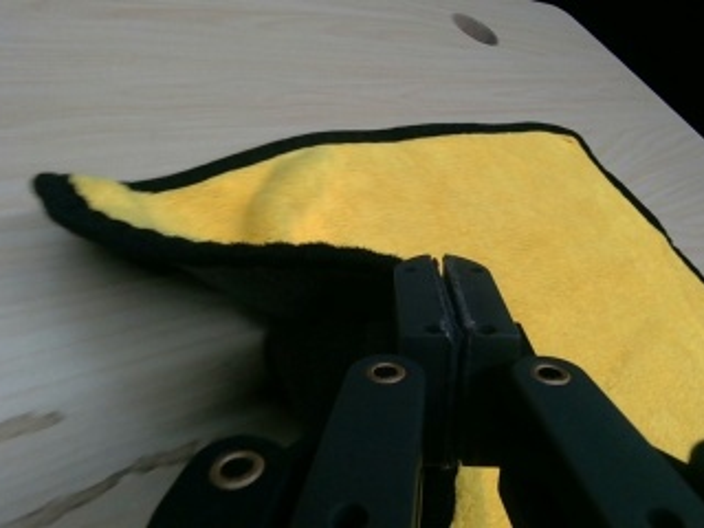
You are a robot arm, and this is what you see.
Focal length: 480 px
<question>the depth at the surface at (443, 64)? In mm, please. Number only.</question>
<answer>367</answer>
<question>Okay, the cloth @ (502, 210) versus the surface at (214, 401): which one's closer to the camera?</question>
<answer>surface at (214, 401)</answer>
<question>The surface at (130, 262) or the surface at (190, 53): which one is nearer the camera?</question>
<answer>surface at (130, 262)</answer>
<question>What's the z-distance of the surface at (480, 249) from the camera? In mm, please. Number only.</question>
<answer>245</answer>
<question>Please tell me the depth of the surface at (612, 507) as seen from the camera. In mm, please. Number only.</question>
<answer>45</answer>
